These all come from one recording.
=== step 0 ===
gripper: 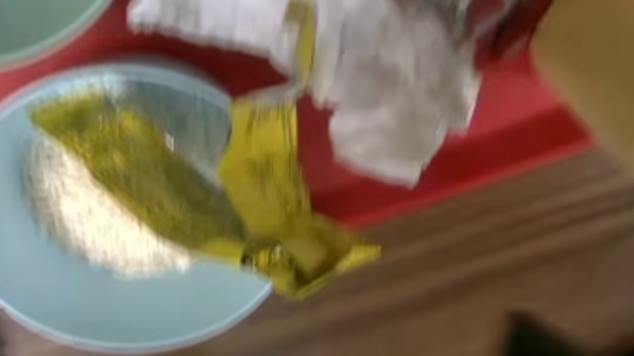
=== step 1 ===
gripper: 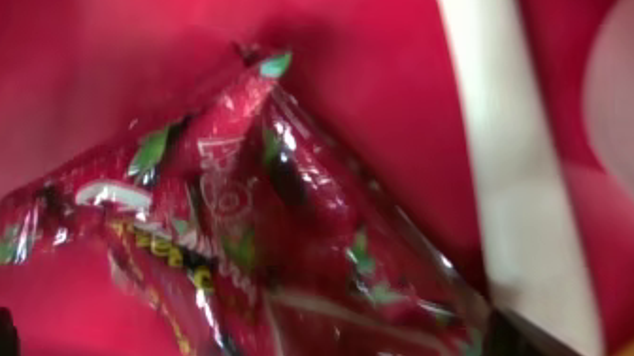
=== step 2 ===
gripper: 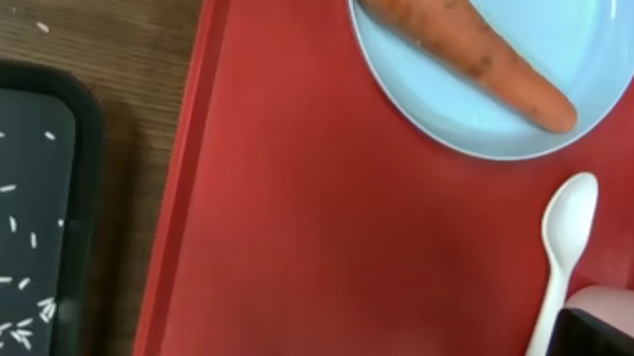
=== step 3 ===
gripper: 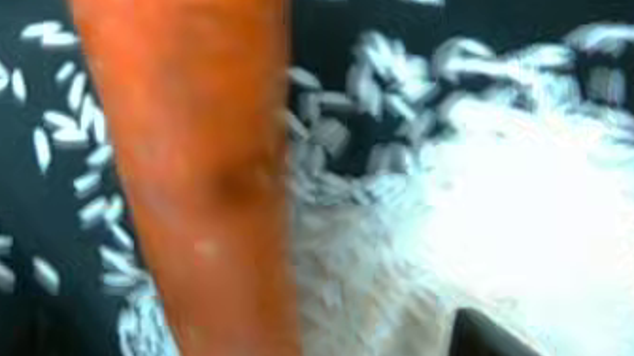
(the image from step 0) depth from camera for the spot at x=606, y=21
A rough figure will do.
19 cm
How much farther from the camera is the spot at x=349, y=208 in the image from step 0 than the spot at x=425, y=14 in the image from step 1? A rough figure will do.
16 cm
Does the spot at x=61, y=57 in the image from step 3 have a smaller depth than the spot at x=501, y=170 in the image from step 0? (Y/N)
Y
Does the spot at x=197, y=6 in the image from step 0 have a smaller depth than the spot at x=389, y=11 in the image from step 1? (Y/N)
N
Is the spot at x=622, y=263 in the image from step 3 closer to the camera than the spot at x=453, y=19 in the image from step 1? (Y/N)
N
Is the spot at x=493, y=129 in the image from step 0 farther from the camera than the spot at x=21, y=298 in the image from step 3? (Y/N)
Y
